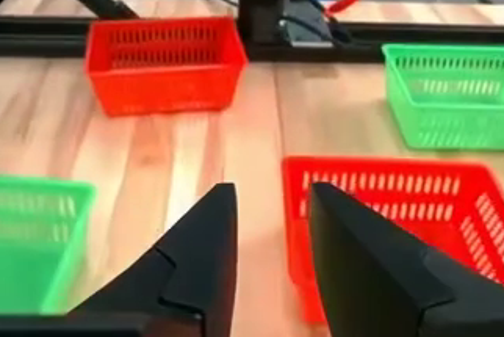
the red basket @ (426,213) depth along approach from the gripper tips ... 24.9 centimetres
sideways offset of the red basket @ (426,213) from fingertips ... right: 13.6 centimetres
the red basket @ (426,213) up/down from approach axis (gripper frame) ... down: 14.4 centimetres
